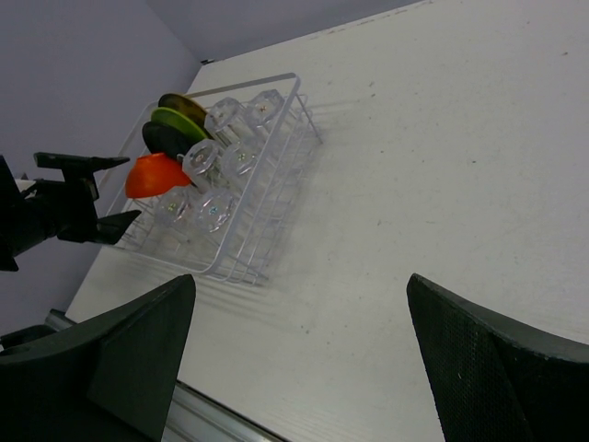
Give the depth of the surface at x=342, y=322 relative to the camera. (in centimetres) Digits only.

42.0

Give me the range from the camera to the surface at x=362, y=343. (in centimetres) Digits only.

39.6

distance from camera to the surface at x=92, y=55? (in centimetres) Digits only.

78.9

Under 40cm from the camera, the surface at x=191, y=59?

No.

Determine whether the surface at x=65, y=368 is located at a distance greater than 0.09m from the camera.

No.

